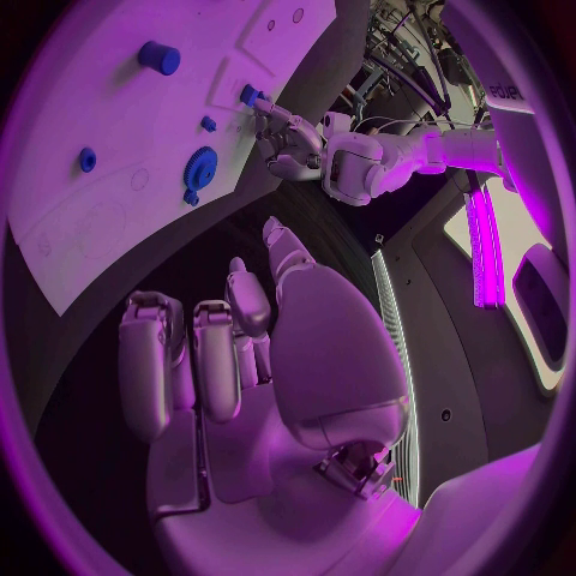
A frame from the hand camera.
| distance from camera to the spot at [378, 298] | 226.6 cm. |
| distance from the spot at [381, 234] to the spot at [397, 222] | 36.1 cm. |
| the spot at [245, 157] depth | 32.1 cm. |
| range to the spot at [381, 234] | 258.3 cm. |
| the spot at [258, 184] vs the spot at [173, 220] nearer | The spot at [173, 220]. |
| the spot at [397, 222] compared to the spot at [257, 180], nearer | The spot at [257, 180]. |
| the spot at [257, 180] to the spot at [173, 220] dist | 34.4 cm. |
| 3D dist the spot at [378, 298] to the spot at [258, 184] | 237.9 cm. |
